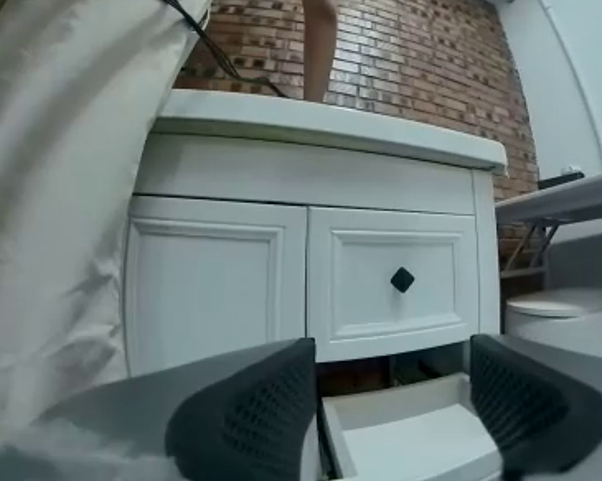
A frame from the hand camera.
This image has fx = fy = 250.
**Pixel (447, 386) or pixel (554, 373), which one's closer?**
pixel (554, 373)

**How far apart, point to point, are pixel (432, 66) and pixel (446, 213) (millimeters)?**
961 millimeters

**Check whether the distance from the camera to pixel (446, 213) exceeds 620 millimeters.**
no

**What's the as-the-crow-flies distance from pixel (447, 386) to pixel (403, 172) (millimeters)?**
368 millimeters

